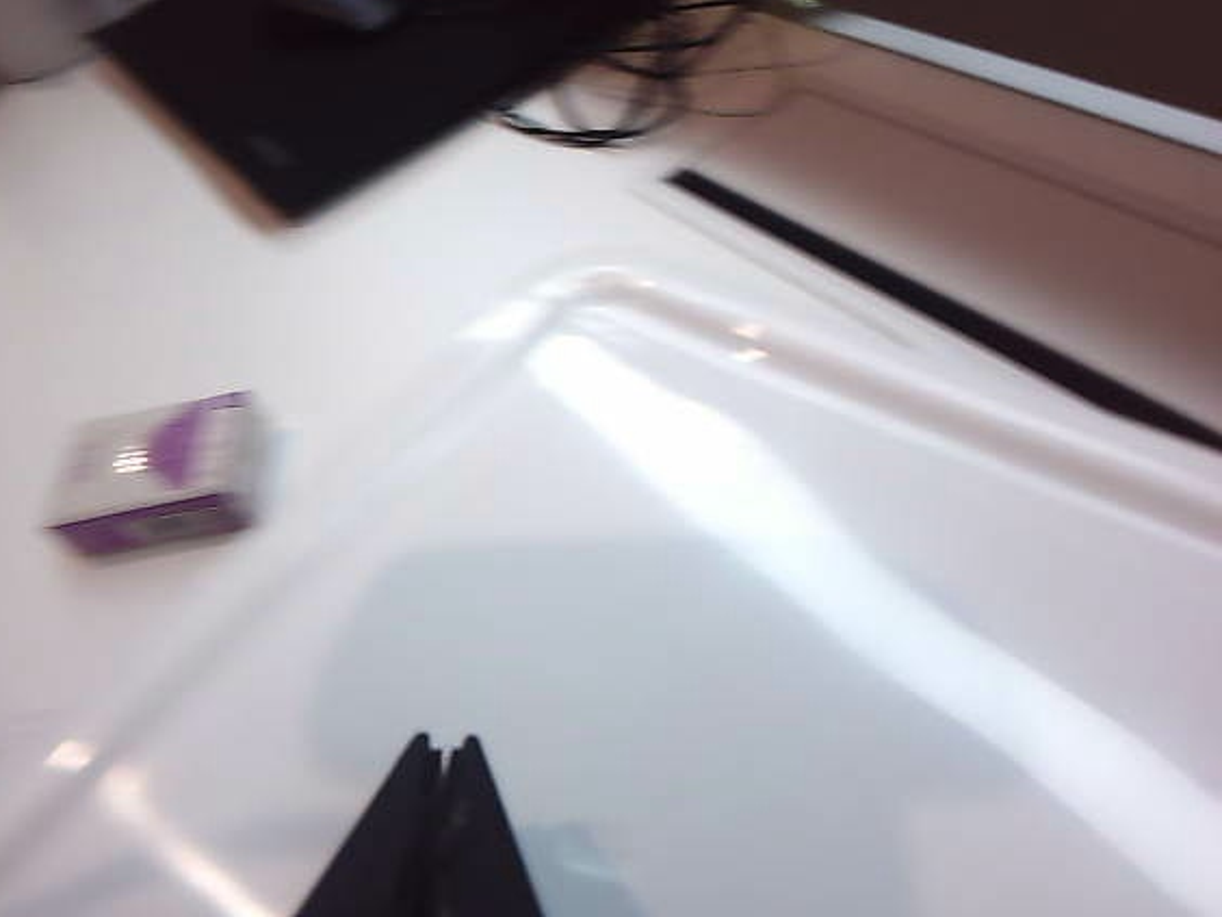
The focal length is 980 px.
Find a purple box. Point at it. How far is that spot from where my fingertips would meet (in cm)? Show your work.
Where the fingertips would meet: at (449, 777), depth ≈ 9.6 cm
Purple box: at (161, 473), depth ≈ 36.5 cm
Ahead = object depth - fingertip depth = 36.5 - 9.6 = 26.9 cm
Right of the fingertips ≈ -13.1 cm
Down from the fingertips ≈ -0.8 cm
Total distance = sqrt(ahead^2 + right^2 + down^2) = sqrt(26.9^2 + (-13.1)^2 + (-0.8)^2) = 29.9 cm
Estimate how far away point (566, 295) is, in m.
0.42
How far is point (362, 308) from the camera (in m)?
0.45
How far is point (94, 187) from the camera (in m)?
0.60
